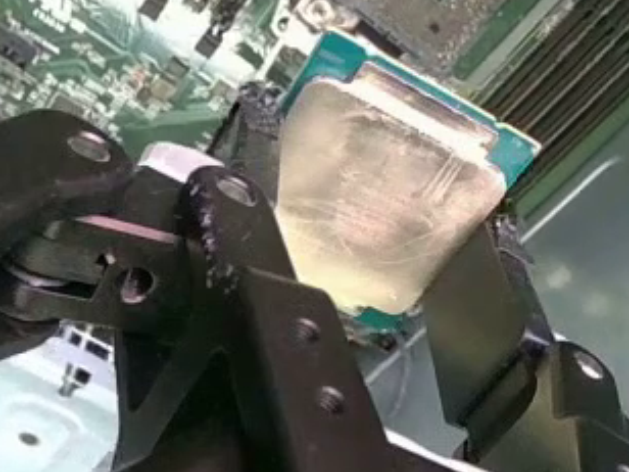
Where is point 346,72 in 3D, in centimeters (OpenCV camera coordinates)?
(0.5, -2.7, 13.6)

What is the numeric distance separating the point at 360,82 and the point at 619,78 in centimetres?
17.4

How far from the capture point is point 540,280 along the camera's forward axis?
0.948 feet

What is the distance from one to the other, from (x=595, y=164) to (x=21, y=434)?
0.725ft

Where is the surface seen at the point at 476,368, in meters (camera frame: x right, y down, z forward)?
(0.027, 0.022, 0.132)

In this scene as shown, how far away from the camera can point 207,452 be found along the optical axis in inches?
2.95

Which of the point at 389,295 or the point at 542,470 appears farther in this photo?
the point at 389,295

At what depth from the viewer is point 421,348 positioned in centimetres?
33.1

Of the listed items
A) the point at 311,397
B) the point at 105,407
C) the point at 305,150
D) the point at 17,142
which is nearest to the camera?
the point at 311,397

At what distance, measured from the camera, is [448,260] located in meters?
0.155

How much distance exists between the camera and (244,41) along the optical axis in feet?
0.901

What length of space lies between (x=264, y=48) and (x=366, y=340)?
13.5 centimetres

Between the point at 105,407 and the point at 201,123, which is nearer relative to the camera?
the point at 105,407

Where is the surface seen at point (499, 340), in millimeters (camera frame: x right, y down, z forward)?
(30, 17, 130)

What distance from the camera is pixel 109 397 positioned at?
0.257 metres

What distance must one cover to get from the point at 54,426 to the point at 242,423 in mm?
206

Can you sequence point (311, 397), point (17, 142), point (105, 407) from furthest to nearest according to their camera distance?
1. point (105, 407)
2. point (17, 142)
3. point (311, 397)

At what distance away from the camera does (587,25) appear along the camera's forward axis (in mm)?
267

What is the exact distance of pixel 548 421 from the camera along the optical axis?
0.349 feet

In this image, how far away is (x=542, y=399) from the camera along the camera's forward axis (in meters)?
0.112

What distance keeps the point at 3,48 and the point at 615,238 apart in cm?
21.6

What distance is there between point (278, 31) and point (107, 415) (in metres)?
0.138

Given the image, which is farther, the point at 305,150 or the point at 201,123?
the point at 201,123
